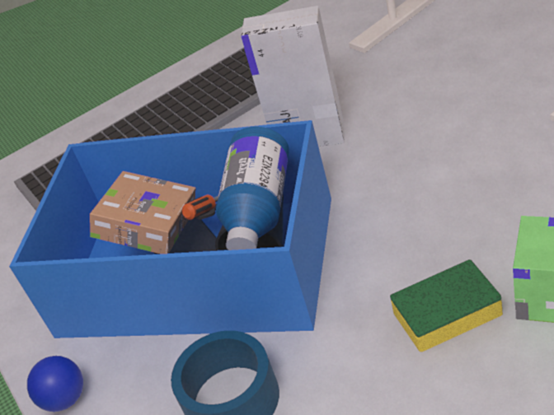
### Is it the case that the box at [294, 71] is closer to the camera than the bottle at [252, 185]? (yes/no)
no

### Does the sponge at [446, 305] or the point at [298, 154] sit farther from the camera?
the point at [298, 154]

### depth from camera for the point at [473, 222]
~94 cm

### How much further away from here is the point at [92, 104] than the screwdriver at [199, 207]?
~175 cm

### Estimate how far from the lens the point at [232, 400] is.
~78 cm

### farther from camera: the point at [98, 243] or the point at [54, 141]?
the point at [54, 141]

